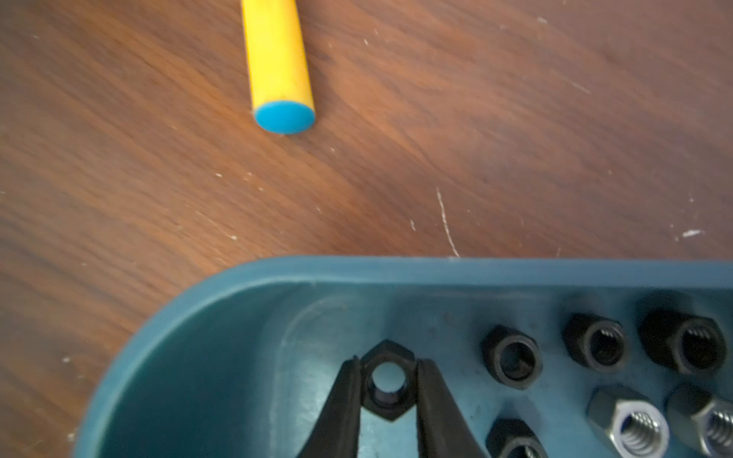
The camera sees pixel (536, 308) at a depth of 0.124 meters.
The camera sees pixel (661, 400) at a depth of 0.120 meters.
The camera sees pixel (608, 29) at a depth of 0.141 meters.
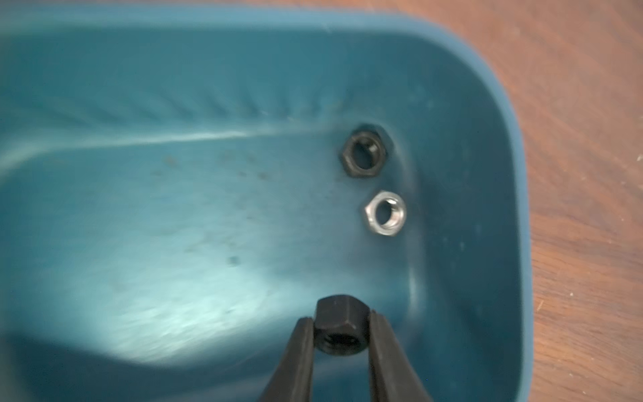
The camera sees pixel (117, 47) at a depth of 0.064 meters.
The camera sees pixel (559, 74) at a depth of 0.172 meters.
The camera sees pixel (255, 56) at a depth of 0.076 meters.
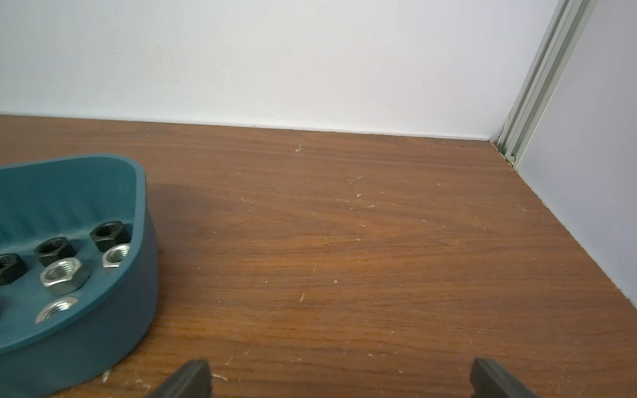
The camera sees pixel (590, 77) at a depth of 0.341 meters.
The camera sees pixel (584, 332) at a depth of 0.198 meters.
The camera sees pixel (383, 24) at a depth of 0.402 meters.
